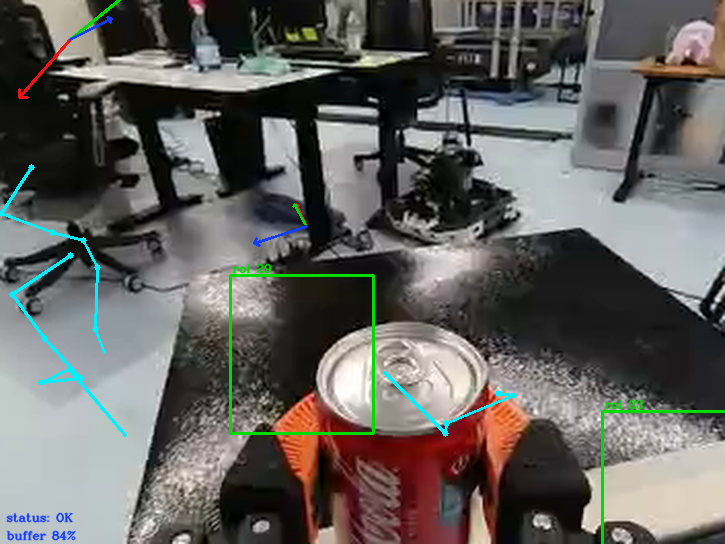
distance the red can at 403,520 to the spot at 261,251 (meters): 2.37
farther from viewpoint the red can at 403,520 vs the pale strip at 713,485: pale strip
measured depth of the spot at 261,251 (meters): 2.47
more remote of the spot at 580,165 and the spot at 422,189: spot at 580,165
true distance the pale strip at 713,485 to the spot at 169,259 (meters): 2.45
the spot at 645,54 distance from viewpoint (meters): 2.91
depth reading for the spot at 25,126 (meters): 1.77
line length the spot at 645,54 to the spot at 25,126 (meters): 3.13
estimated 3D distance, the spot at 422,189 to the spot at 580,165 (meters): 1.50
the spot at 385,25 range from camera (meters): 2.55
